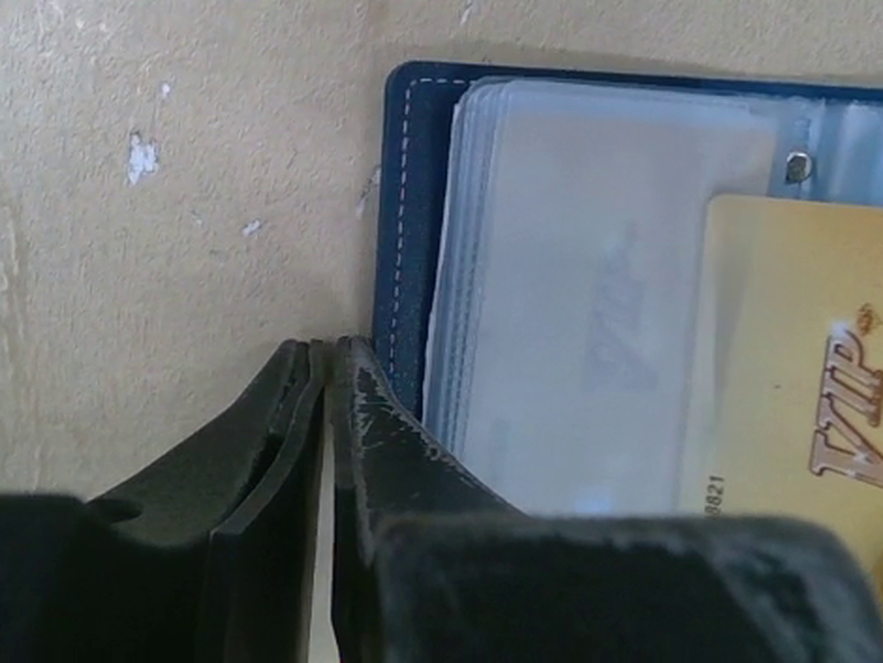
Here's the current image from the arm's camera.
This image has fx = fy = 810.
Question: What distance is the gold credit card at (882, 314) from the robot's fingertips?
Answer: 95 millimeters

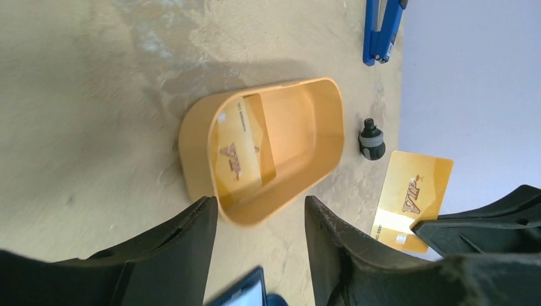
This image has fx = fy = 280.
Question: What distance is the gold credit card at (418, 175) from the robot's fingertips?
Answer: 143 millimeters

